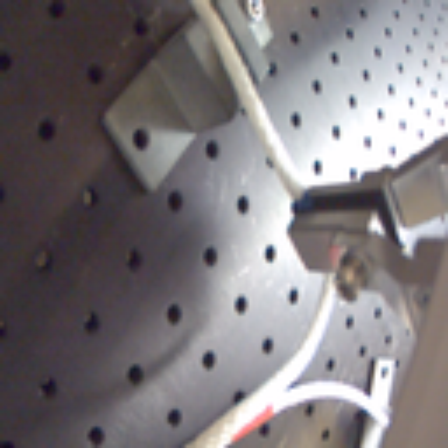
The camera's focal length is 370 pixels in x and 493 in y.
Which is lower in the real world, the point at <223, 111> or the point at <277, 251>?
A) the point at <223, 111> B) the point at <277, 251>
B) the point at <277, 251>
